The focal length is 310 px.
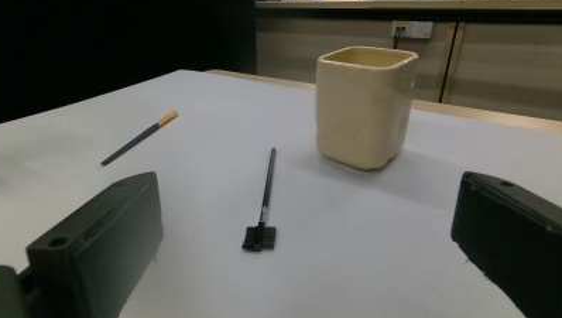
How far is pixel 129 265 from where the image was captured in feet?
0.237

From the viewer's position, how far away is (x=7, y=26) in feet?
2.339

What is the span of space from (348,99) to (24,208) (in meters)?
0.334

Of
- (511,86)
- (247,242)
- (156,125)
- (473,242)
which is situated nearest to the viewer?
(473,242)

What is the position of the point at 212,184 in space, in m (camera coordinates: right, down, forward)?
(-0.071, 0.026, 0.319)

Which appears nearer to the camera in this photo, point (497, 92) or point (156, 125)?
point (156, 125)

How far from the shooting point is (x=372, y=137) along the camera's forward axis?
0.980 feet

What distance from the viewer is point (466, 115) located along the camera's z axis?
0.482 m

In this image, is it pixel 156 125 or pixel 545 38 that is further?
pixel 545 38

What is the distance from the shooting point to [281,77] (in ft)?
6.017

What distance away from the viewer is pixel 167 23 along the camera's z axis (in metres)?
1.059

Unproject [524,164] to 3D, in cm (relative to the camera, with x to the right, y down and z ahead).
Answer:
(25.8, 0.6, 32.4)

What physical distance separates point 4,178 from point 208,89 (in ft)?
1.125

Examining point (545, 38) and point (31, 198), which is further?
point (545, 38)

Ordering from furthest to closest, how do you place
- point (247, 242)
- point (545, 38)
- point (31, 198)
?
point (545, 38)
point (31, 198)
point (247, 242)

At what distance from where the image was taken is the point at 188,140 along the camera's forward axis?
41.1 cm

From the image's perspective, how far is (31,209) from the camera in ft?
0.970

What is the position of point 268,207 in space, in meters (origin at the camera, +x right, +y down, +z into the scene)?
(-0.011, 0.044, 0.284)

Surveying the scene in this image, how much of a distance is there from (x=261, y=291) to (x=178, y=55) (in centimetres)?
109.9

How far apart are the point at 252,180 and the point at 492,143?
290 mm

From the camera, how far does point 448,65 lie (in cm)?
137.3

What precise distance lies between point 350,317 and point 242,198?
14.8 cm

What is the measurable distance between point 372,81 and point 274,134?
0.170 meters
